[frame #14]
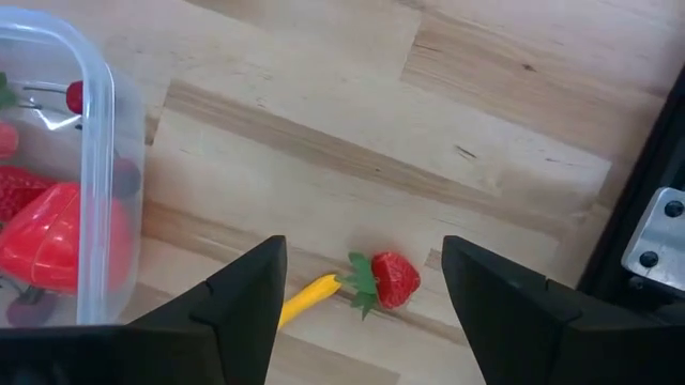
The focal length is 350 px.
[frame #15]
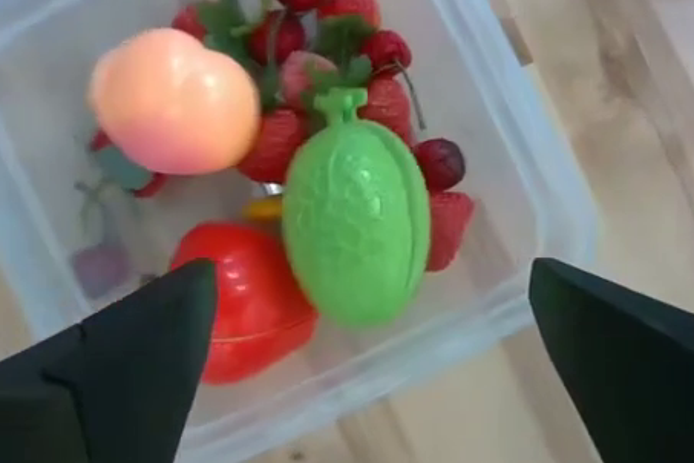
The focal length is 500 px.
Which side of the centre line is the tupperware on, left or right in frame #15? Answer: left
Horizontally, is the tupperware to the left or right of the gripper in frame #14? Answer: left
